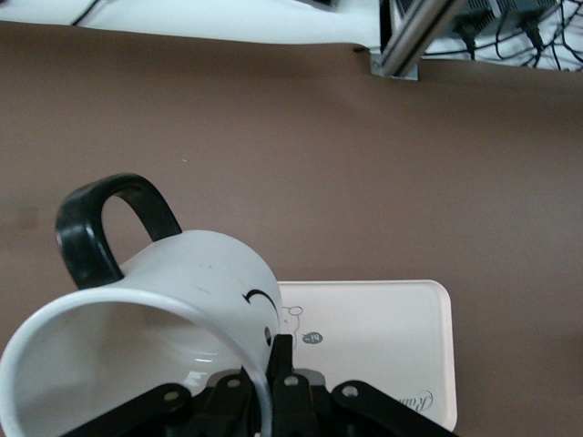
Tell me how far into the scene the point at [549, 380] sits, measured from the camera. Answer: 526mm
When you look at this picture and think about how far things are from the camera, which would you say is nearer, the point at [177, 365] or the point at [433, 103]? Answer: the point at [177, 365]
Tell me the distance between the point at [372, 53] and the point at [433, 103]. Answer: 126mm
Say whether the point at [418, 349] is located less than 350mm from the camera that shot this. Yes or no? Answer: no
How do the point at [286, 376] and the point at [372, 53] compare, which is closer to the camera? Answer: the point at [286, 376]
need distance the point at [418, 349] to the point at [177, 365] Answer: 416mm
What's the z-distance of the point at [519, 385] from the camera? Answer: 519mm
